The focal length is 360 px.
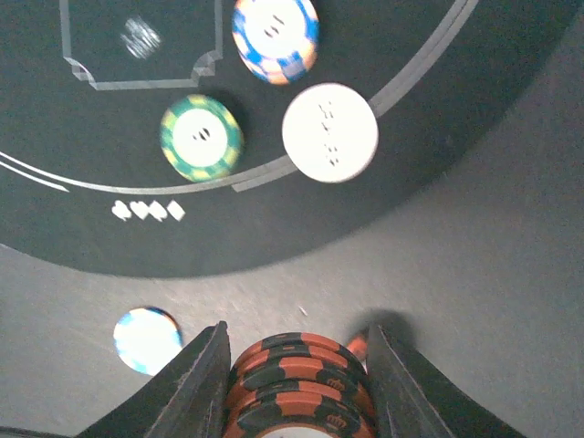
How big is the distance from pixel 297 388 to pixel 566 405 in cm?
19.6

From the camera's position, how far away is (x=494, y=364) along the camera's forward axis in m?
0.193

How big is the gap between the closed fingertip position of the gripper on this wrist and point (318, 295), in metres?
0.104

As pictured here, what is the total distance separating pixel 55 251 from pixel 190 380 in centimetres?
19.0

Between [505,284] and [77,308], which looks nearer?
[505,284]

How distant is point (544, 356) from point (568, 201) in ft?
0.275

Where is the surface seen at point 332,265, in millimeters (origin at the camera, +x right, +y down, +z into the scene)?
(24, 25, 196)

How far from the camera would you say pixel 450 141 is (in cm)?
18.0

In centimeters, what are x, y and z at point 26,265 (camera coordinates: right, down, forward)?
(-15.9, 2.7, 21.4)

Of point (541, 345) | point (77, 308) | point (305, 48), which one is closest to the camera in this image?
point (305, 48)

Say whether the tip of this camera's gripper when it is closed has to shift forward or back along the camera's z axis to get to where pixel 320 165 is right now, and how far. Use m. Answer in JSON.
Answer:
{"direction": "forward", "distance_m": 0.089}

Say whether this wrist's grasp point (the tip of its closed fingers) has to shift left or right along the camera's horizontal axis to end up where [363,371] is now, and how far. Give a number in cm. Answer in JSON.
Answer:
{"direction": "right", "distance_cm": 1.7}

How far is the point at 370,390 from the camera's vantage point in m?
0.089

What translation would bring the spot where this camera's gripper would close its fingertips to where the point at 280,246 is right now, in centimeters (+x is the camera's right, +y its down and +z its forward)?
(-0.7, -1.9, 10.0)

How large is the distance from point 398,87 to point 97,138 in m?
0.165

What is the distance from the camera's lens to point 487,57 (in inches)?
6.83

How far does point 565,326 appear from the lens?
187 mm

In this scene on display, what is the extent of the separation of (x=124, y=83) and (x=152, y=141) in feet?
0.115

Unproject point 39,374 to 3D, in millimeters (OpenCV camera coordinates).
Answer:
(-157, 97, 222)

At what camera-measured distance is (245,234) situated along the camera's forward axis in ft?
0.645

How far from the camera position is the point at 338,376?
0.085 m

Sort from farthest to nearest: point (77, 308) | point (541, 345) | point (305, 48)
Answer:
point (77, 308), point (541, 345), point (305, 48)

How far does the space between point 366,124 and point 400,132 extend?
1.9cm

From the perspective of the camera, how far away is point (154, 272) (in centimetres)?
20.5

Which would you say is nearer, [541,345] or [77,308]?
[541,345]

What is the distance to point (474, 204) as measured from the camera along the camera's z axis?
0.605 feet

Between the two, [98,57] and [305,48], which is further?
[98,57]
